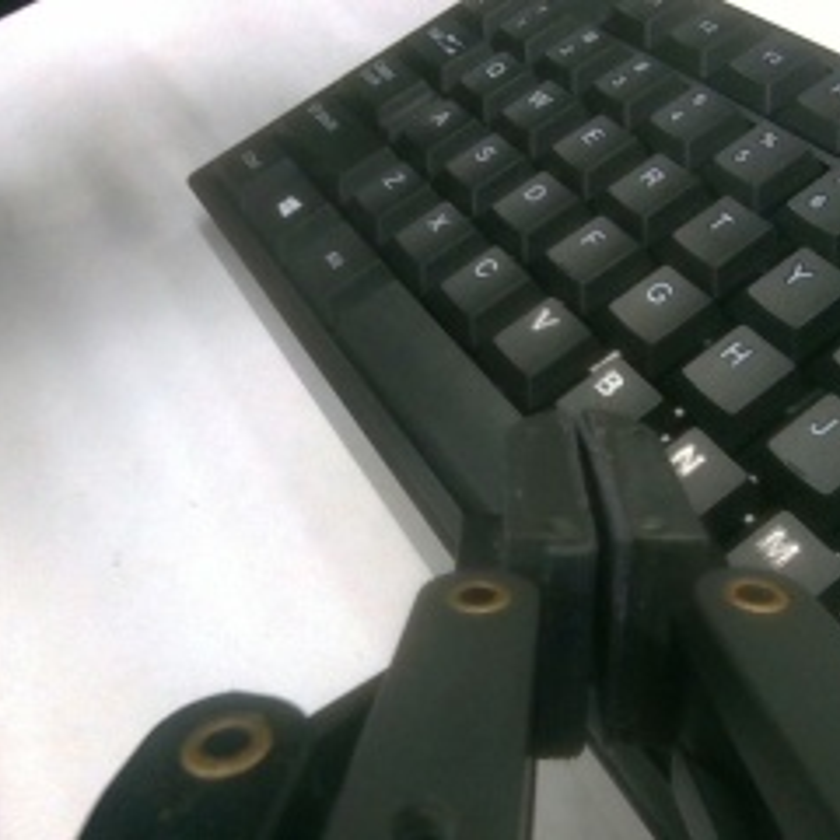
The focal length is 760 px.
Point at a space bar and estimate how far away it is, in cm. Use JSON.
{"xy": [453, 411], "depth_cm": 13.4}
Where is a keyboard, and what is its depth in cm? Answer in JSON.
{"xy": [614, 208], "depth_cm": 15.1}
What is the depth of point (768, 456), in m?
0.115
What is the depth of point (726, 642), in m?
0.062
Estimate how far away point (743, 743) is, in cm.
5.7
